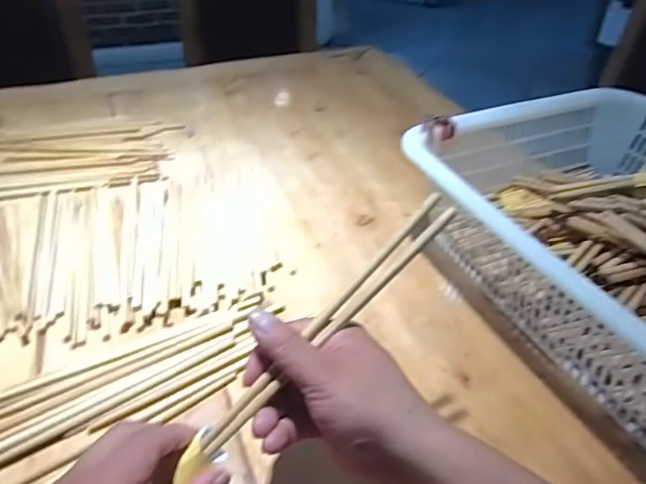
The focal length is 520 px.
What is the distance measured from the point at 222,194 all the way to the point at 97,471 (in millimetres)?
441

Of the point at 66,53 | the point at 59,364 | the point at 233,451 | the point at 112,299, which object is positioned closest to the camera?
the point at 233,451

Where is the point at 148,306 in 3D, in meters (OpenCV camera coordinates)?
(-0.171, 0.064, 0.507)

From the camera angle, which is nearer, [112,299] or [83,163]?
[112,299]

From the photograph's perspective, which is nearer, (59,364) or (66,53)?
(59,364)

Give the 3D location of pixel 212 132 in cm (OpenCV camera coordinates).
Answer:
(-17.8, -17.6, 83.2)

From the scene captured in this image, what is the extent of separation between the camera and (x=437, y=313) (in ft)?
1.691

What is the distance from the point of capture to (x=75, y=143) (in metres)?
0.772

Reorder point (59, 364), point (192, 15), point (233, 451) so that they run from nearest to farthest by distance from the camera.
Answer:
1. point (233, 451)
2. point (59, 364)
3. point (192, 15)

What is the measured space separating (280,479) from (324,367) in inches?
5.28

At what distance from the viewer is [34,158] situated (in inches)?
29.07

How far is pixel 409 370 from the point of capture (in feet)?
1.536

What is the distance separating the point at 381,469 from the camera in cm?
29.0

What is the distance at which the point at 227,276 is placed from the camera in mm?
543

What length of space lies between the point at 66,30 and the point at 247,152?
89.1 centimetres

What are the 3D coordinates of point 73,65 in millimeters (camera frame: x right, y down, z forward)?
(-658, -465, 1363)

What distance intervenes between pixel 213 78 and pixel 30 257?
0.554m

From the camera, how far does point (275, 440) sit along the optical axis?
0.310 m

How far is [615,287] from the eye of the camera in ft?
1.550

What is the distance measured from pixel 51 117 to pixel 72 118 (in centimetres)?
3.8

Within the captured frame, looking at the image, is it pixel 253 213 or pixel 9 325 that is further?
pixel 253 213

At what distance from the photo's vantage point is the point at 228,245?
58.5 centimetres

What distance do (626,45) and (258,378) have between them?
140.5 cm
